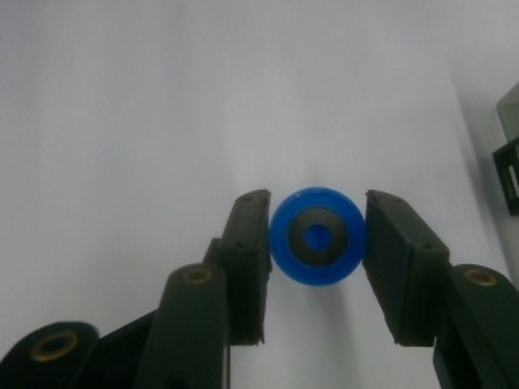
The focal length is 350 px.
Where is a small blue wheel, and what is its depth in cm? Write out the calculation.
Pixel: (317, 239)
Endpoints: (317, 188), (317, 284)
Size in pixels = 284 − 188 = 96 px
Actual size ≈ 2.4 cm
Depth = focal length × actual size / size in pixels = 350 × 2.4 / 96 = 8.8 cm
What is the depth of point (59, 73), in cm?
15.9
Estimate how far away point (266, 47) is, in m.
0.162
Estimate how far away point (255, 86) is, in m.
0.157
